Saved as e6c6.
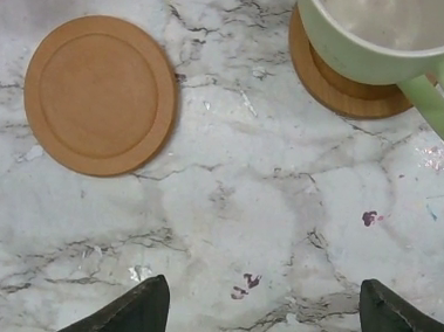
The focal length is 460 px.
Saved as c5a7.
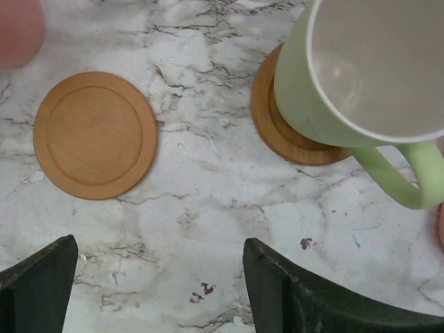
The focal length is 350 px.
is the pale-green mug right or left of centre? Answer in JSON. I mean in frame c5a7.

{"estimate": "right"}

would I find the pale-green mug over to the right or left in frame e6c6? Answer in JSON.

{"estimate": "right"}

